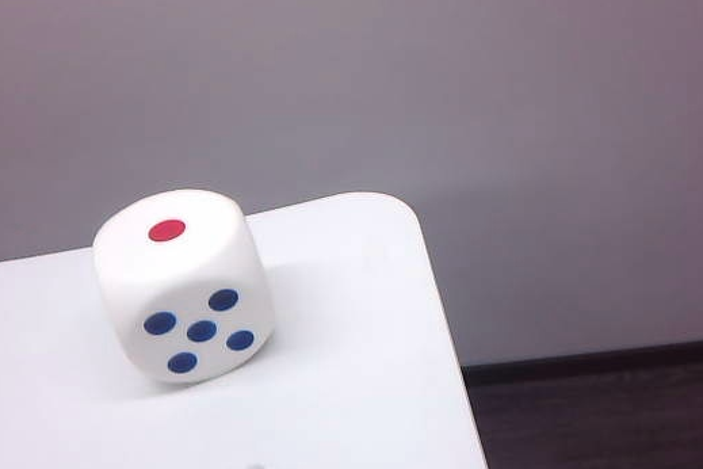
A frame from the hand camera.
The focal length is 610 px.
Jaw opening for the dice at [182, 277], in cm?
about 8.2 centimetres
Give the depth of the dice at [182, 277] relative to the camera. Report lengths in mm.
about 310 millimetres
